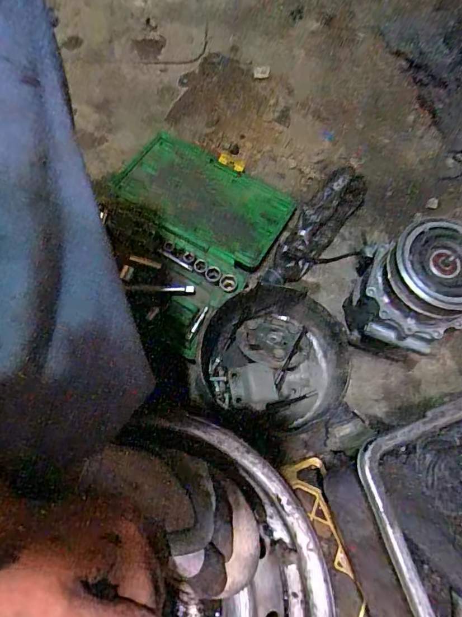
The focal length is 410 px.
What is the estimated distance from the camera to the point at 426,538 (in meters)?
0.468

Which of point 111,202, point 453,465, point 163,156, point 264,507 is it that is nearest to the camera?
point 264,507

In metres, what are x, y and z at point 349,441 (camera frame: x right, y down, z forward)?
(0.147, 0.165, 0.514)

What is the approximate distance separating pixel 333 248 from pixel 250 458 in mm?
367

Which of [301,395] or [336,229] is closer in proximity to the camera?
[301,395]

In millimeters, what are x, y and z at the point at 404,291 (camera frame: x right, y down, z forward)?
(193, -18, 459)

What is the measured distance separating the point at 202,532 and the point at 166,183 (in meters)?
0.510

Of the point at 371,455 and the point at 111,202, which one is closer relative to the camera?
the point at 371,455

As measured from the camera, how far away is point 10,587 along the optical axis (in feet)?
0.733

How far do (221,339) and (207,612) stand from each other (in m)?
0.315

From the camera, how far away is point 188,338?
58.4 cm

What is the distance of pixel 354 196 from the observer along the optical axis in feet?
2.109

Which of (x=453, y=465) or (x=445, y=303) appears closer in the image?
(x=445, y=303)

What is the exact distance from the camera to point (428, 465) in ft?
1.678

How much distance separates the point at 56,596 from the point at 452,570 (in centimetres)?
43.4

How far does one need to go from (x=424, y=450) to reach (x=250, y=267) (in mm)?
336

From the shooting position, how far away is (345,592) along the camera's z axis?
1.647 feet

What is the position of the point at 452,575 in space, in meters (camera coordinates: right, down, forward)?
(0.244, 0.293, 0.454)

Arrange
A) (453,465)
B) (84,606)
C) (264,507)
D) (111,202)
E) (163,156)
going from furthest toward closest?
(163,156) → (111,202) → (453,465) → (264,507) → (84,606)

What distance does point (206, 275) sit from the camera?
0.611 metres

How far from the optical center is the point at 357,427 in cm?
51.4

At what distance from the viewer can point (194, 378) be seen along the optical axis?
1.862ft

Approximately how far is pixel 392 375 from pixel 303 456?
0.568 ft
